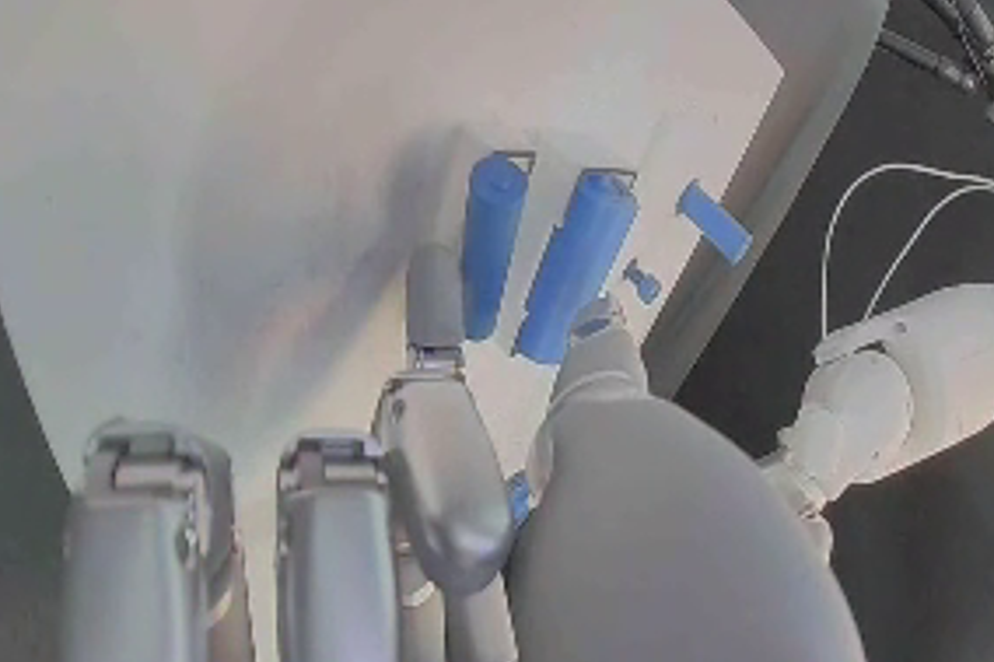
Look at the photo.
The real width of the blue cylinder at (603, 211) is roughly 2.3 centimetres.
